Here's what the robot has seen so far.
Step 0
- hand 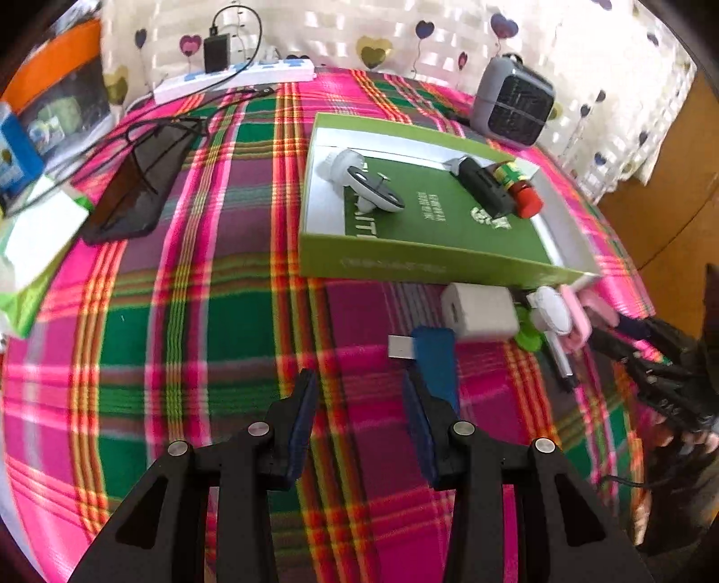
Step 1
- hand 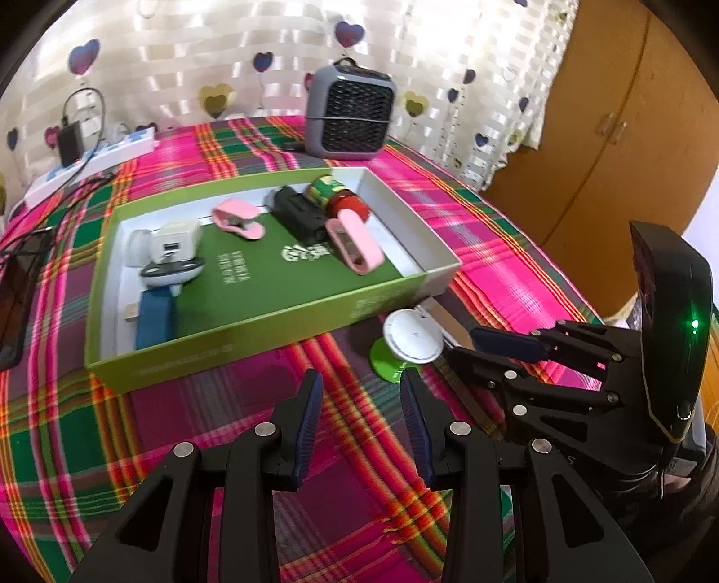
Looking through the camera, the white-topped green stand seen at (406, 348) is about 138mm away.
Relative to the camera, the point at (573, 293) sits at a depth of 285mm.
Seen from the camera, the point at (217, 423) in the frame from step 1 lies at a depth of 119mm.
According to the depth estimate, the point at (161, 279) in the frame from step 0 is 136mm from the camera.
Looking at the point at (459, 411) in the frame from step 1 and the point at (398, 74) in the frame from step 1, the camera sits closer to the point at (459, 411) in the frame from step 1.
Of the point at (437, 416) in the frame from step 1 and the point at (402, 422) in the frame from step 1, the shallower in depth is the point at (437, 416) in the frame from step 1.
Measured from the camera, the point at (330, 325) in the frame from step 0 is 143mm away.
